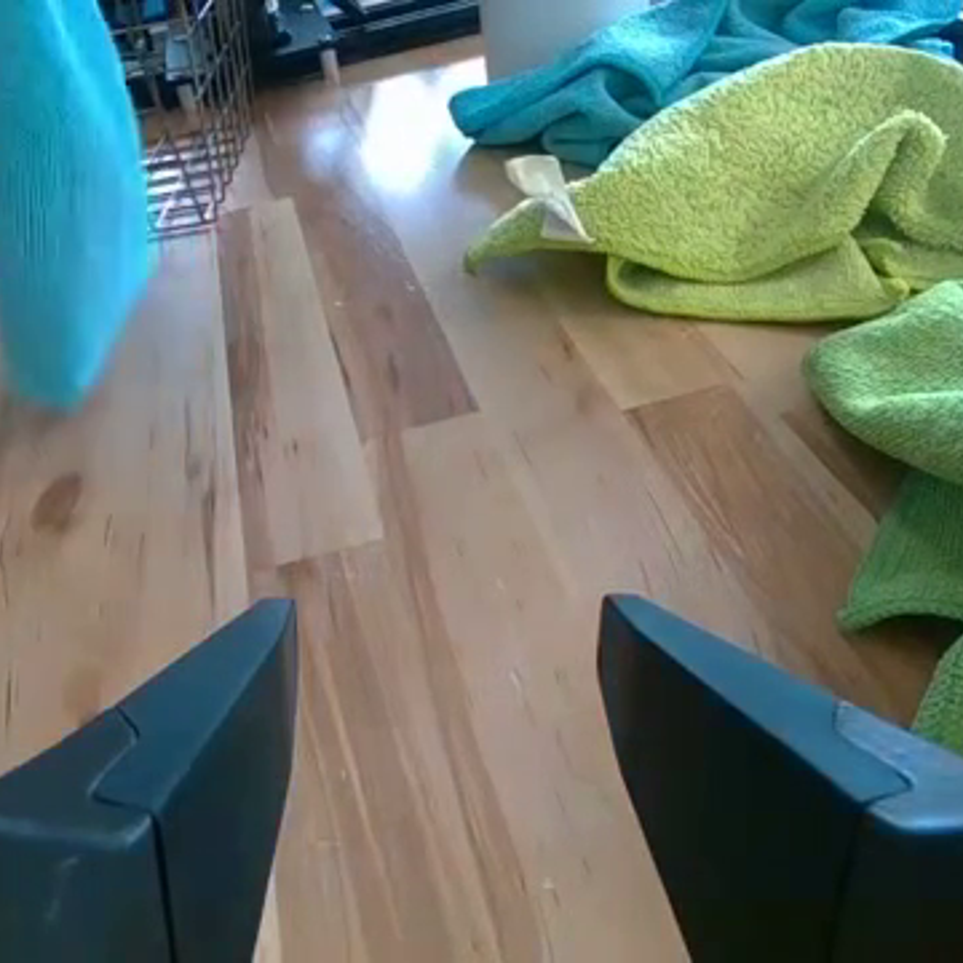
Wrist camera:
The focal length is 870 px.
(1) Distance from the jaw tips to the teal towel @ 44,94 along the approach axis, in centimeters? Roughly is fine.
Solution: 21 cm more.
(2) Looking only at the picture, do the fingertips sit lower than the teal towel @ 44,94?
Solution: Yes.
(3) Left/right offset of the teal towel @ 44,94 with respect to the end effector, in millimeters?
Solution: It comes to 120 mm to the left.
